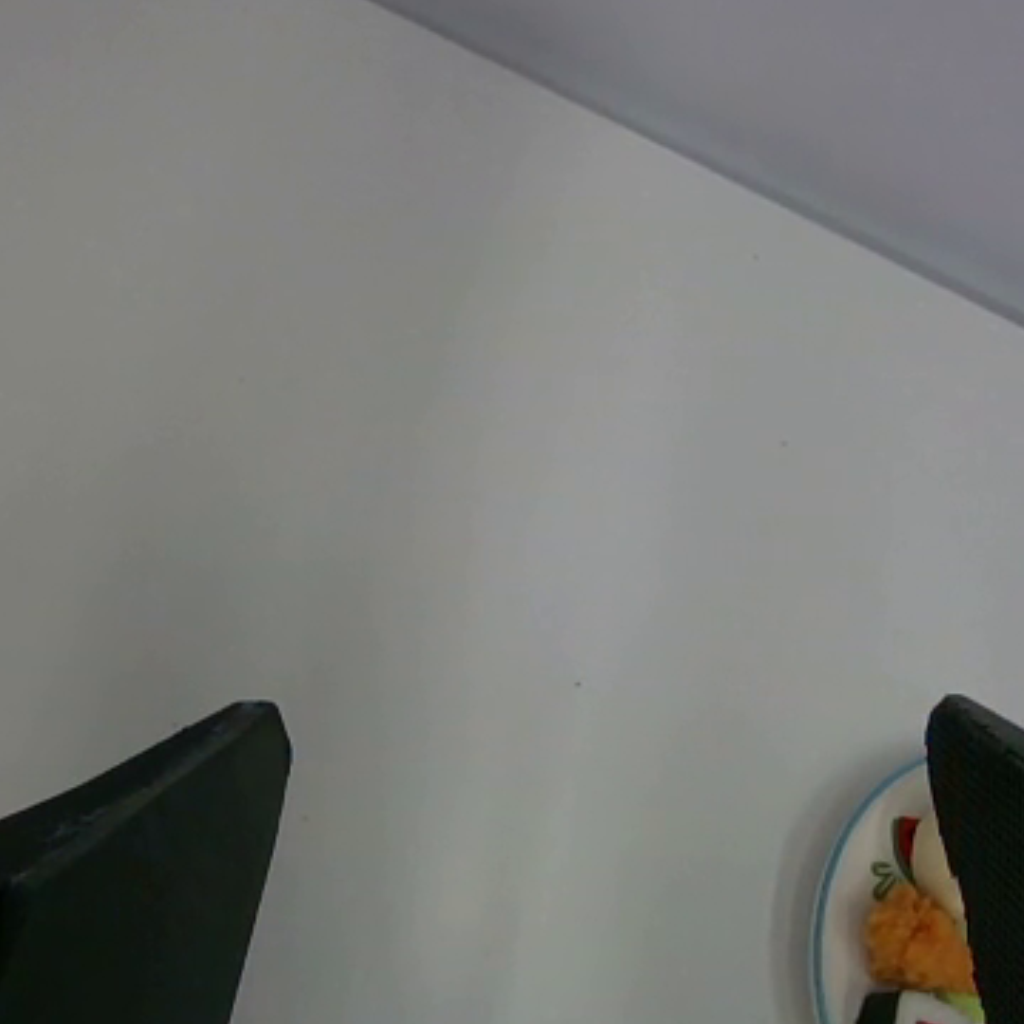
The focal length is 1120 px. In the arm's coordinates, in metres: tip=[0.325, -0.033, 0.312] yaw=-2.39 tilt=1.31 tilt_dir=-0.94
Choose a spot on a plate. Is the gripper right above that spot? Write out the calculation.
Plate: pixel (837, 996)
Going straight down, the gripper lands at: (271, 940)
Offset right in the picture ≈ 0.233 m
Offset up in the picture ≈ -0.013 m
Picture right, in the arm's axes = (cos(yaw), sin(yaw)) = (cos(-2.39), sin(-2.39)) = (-0.731, -0.683)
Picture up, in the arm's axes = (-sin(yaw), cos(yaw)) = (0.683, -0.731)
Move = offset right × picture right + offset up × picture up = 0.233 × (-0.731, -0.683) + (-0.013) × (0.683, -0.731) = (-0.179, -0.150) m
Goal = tip + move = (0.325, -0.033) + (-0.179, -0.150) = (0.146, -0.183) m
Distance to move = √((-0.179)² + (-0.150)²) = 0.234 m
Lined up (within 0.02 m)? 0.234 ≥ 0.02, so no
